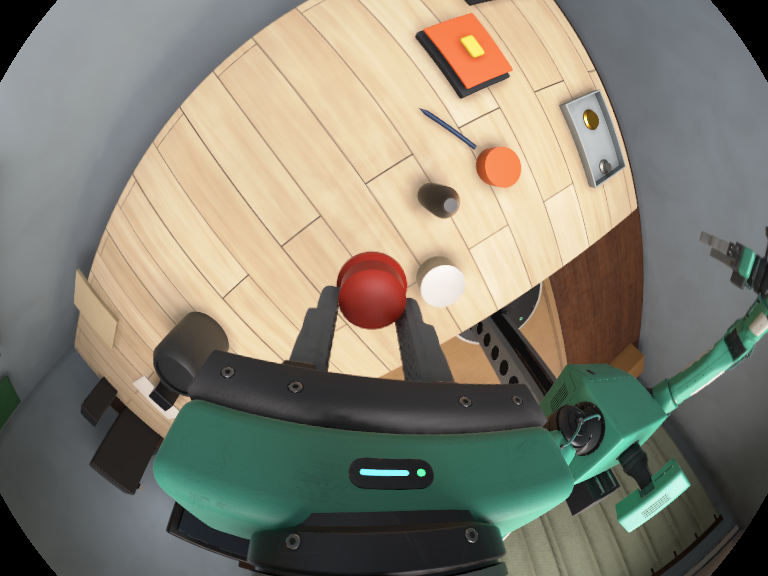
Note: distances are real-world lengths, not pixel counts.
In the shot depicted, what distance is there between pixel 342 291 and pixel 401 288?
0.032m

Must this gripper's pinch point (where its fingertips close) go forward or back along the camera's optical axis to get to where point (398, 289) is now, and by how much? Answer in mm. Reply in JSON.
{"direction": "back", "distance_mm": 24}

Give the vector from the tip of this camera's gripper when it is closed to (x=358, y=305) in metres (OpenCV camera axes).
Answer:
(-0.004, -0.002, -0.023)

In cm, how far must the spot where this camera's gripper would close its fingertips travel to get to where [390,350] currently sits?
58.1

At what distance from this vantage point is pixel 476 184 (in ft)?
1.755

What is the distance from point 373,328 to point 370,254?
43 millimetres

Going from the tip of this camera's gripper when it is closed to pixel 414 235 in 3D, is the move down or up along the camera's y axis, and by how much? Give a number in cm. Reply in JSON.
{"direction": "up", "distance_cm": 13.0}

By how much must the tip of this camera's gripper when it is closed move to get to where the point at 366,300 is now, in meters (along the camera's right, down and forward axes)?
(0.000, -0.004, -0.024)

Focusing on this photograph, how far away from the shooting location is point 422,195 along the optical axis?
0.492m

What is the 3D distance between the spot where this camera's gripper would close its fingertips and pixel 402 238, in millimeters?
440

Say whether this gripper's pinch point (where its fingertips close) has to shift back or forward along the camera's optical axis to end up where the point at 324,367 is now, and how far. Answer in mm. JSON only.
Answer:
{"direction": "back", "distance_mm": 70}

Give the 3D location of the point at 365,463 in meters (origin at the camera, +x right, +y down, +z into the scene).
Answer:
(-0.004, 0.038, 0.049)

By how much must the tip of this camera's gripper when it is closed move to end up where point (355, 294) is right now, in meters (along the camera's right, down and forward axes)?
(-0.005, -0.008, -0.026)

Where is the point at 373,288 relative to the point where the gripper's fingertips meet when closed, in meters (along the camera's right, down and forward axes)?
(0.004, -0.011, -0.027)

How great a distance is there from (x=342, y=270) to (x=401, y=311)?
1.67 inches

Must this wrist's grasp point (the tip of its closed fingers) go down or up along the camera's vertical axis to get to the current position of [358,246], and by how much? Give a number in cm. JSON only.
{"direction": "up", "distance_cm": 10.5}

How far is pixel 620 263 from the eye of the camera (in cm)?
150.8

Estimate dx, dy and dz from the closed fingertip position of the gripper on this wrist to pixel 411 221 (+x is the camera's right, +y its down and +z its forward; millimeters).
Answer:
(71, -159, 403)

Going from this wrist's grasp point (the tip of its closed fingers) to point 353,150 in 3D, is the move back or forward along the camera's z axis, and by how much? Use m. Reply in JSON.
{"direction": "forward", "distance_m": 0.328}

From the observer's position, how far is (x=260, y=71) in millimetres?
389
